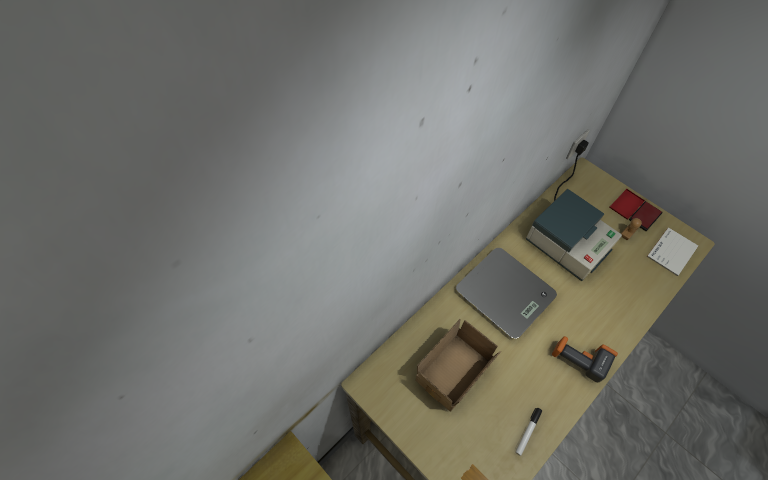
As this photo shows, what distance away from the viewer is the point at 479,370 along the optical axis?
4.597 feet

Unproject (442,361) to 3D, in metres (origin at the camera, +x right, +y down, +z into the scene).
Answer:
(0.167, 0.348, 1.414)

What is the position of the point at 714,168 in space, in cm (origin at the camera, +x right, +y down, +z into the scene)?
(105.2, -22.8, 157.3)

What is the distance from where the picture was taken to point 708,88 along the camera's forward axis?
1438 mm

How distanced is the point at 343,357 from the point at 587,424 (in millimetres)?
1314

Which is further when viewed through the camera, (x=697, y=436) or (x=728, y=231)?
(x=697, y=436)

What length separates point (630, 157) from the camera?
5.834 feet

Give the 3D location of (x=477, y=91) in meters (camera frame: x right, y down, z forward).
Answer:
(0.160, -0.255, 0.847)

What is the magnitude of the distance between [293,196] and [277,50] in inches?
8.44

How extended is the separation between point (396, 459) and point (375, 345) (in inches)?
31.44

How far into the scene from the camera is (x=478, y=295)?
150.9 cm

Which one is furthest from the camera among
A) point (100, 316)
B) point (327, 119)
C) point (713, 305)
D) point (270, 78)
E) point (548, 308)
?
point (713, 305)

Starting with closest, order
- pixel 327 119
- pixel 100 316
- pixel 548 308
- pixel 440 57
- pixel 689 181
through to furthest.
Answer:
pixel 100 316 → pixel 327 119 → pixel 440 57 → pixel 548 308 → pixel 689 181

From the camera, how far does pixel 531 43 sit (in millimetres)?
884

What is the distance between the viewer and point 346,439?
1988mm

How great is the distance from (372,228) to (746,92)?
3.932 feet

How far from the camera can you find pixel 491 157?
1.118 metres

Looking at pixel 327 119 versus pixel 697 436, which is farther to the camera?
pixel 697 436

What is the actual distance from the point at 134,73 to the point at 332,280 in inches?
22.51

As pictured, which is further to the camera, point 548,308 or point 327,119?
point 548,308

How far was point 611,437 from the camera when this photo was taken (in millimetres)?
2023

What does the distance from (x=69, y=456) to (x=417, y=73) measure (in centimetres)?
68.8

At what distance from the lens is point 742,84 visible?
1.366 m
